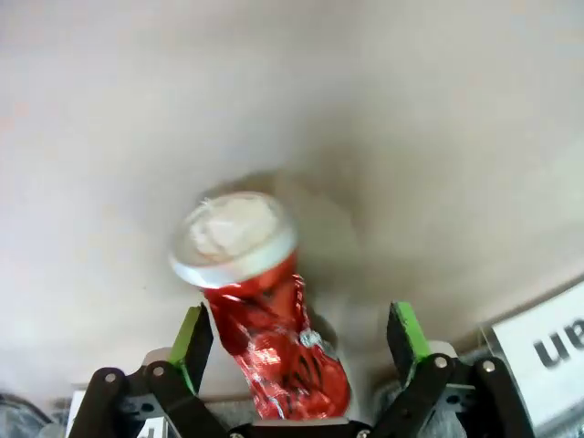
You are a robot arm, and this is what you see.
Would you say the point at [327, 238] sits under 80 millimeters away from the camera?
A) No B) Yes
A
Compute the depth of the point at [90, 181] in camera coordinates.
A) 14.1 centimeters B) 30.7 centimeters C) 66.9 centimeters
A
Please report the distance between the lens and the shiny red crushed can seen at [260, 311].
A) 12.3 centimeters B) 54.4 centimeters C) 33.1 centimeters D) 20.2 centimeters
A
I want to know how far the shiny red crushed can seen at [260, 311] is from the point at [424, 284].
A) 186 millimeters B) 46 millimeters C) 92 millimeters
C
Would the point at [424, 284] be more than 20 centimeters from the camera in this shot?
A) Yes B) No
B
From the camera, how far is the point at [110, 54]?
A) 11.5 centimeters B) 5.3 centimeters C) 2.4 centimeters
A
